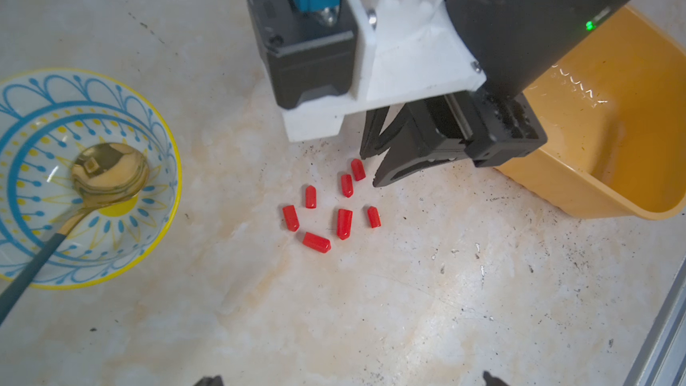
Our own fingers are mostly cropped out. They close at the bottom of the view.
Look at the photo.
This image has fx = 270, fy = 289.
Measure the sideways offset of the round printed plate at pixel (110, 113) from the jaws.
152 millimetres left
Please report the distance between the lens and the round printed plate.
Approx. 175 millimetres
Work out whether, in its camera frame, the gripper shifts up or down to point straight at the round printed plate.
Up
